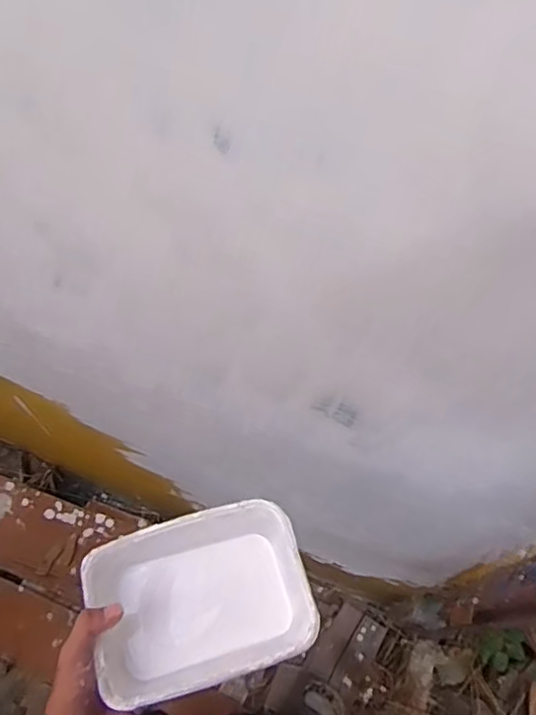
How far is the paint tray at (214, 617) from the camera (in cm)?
49.2
